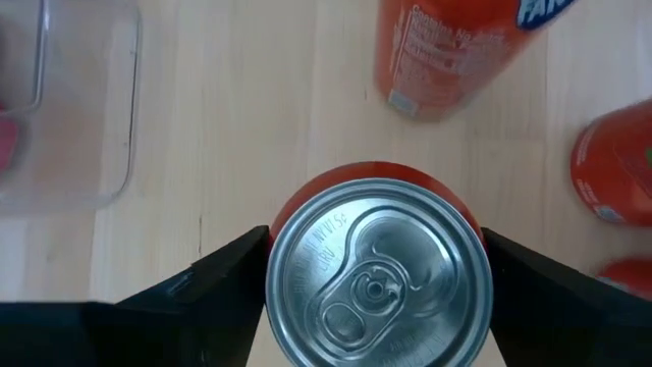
| lateral move to align with the red can @ 376,274 | Right by 0.2 centimeters |
